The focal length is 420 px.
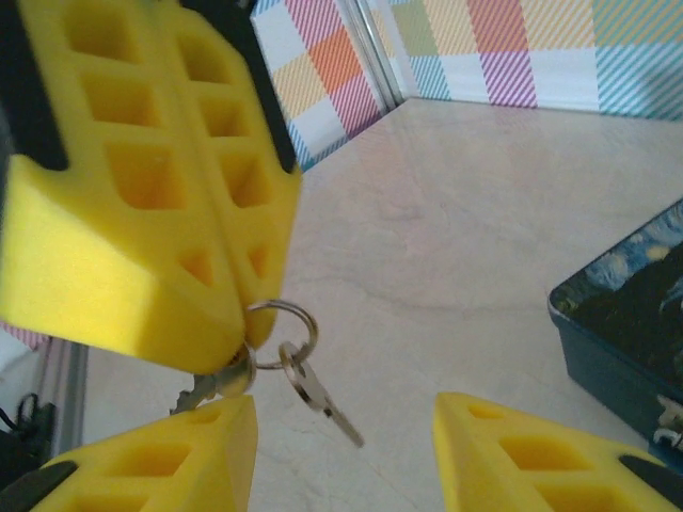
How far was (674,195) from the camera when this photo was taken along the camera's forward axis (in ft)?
1.179

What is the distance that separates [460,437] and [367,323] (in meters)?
0.338

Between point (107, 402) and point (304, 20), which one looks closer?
point (107, 402)

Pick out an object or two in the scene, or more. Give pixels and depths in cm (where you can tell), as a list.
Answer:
- pale counter [459, 213]: 47.3 cm
- starry tin [630, 309]: 22.4 cm
- key ring [280, 331]

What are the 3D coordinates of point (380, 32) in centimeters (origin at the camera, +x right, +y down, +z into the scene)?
(8.0, -41.1, 76.2)

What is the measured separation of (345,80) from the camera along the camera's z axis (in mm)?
806

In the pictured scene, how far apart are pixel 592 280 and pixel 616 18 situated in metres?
0.336

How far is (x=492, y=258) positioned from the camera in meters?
0.400

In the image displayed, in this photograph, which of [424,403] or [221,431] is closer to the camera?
[221,431]

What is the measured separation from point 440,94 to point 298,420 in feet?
1.975

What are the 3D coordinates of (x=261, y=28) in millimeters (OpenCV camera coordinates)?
(-126, -387, 703)

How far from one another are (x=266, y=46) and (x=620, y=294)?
0.679 metres

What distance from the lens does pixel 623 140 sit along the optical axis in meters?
0.442

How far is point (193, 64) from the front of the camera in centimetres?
7.9

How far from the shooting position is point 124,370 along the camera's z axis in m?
0.541

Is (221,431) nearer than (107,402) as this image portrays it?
Yes

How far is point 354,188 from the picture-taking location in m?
0.632

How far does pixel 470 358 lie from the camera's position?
1.088 ft
